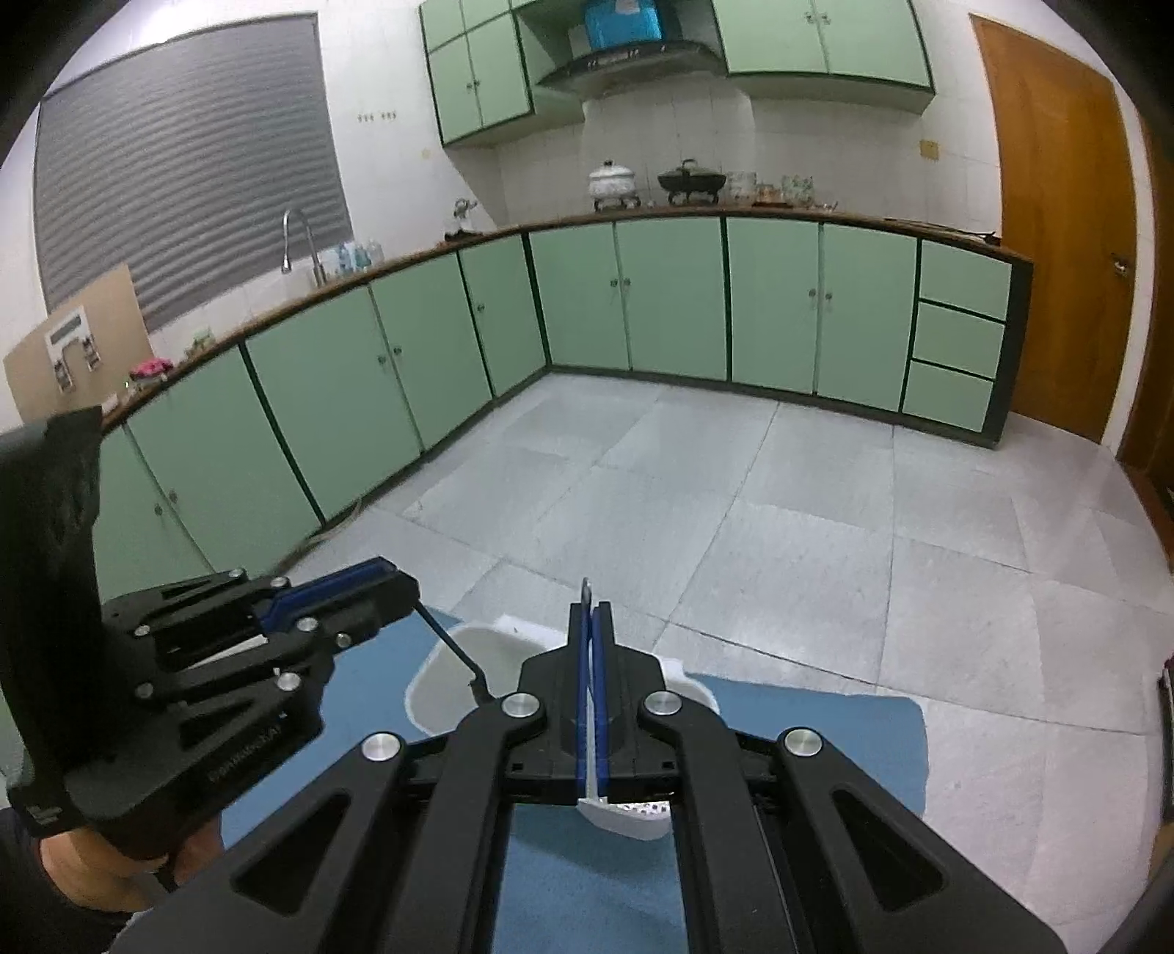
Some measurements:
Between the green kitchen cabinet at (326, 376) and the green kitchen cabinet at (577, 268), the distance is 117.8cm.
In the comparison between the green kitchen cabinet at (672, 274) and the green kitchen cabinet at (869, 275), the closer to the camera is the green kitchen cabinet at (869, 275).
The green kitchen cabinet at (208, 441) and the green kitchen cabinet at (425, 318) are 91.8cm apart.
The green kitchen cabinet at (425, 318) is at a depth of 154.0cm.
